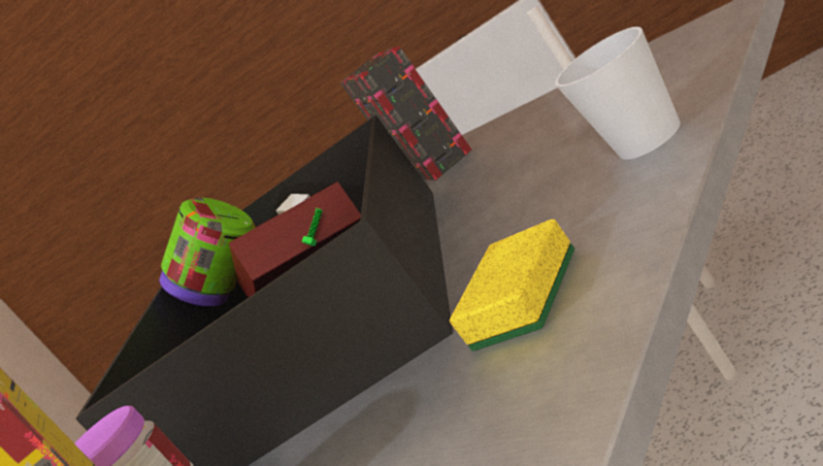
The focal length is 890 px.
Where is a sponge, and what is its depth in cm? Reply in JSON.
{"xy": [513, 286], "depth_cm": 64.0}
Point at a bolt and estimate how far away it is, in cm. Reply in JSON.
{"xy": [312, 228], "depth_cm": 92.1}
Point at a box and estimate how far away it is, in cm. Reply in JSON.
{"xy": [286, 238], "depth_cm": 92.8}
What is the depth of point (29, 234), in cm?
391.6
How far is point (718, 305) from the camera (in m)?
2.12
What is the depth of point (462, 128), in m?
2.14
